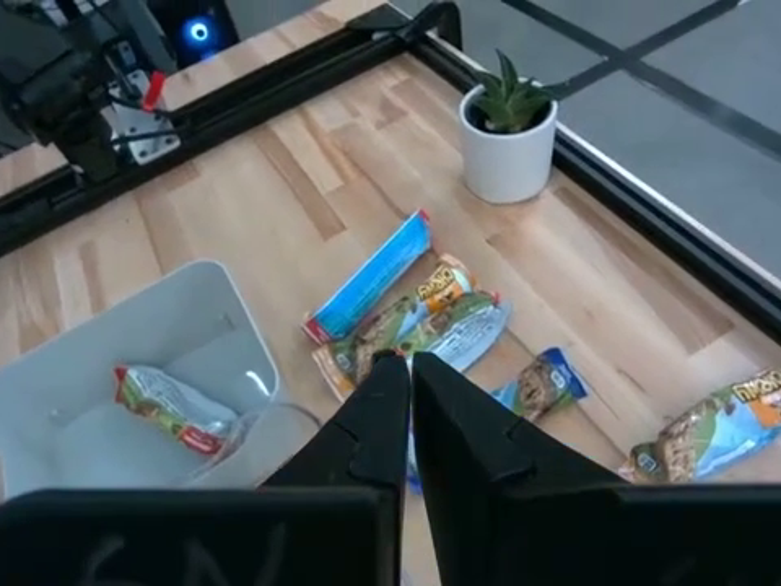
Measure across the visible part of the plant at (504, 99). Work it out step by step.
Real size ≈ 5.8 cm
Edge pixels: (477, 77), (533, 123)
Size in the image = √((533 − 477)² + (123 − 77)²) = 72 px
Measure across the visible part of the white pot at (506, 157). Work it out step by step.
Real size ≈ 7.2 cm
Edge pixels: (463, 141), (552, 152)
Size in the image = √((552 − 463)² + (152 − 141)²) = 90 px
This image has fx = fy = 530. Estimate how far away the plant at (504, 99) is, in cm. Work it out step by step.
Depth = focal length × real size ÷ size in the image = 530 × 5.8 ÷ 72 = 42.7 cm
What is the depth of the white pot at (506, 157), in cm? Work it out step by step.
Depth = focal length × real size ÷ size in the image = 530 × 7.2 ÷ 90 = 42.4 cm
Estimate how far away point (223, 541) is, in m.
0.034
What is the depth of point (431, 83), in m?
0.574
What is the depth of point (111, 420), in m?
0.402
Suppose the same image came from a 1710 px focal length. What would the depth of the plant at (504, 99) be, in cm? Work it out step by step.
Depth = focal length × real size ÷ size in the image = 1710 × 5.8 ÷ 72 = 137.8 cm
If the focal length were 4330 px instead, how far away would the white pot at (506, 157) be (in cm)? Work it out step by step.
Depth = focal length × real size ÷ size in the image = 4330 × 7.2 ÷ 90 = 346.4 cm
